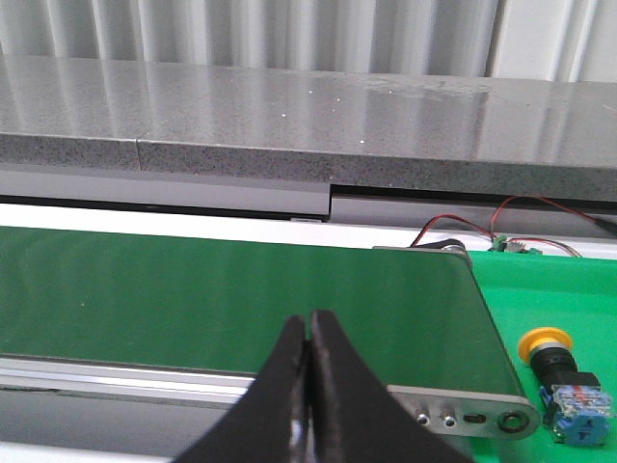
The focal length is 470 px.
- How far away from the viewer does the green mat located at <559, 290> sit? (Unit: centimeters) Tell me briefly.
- It's 45.7 centimetres away.
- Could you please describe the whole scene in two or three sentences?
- A dark green surface in a silver metal frame, resembling a conveyor belt, stretches across the middle of the photo. To its right, a small cylindrical object with a yellow-orange top and a blue end rests on a bright green surface, with red wires behind it. A grey speckled slab runs across the background, and a dark, blurry gripper tip reaches up from the bottom edge.
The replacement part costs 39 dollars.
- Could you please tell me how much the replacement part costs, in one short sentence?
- The replacement part costs 39 dollars.
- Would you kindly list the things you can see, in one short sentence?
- I can see a dark green belt-like surface in a metal frame, a bright green surface, a small yellow, black and blue object, red wires, a grey slab and a dark gripper tip.
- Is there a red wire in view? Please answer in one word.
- Yes.
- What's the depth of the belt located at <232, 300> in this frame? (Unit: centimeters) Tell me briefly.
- Estimated at 32.4 centimetres.
